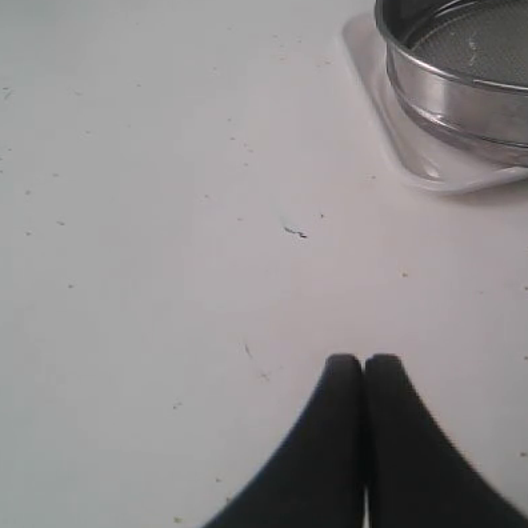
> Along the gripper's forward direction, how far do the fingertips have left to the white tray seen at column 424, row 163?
24.1 cm
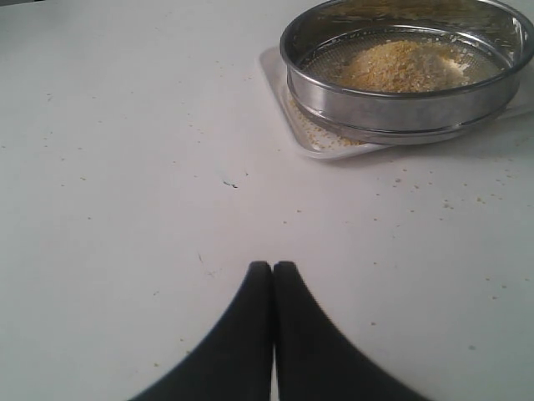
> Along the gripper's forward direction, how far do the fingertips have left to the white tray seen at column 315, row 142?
23.9 cm
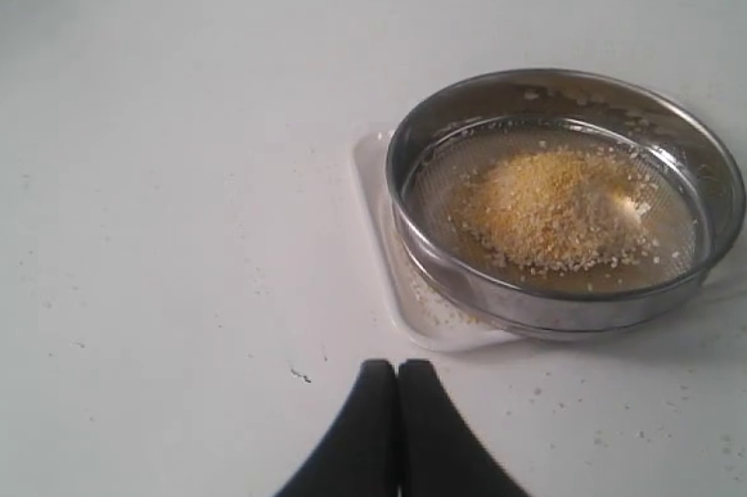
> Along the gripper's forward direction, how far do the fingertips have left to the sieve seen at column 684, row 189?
29.6 cm
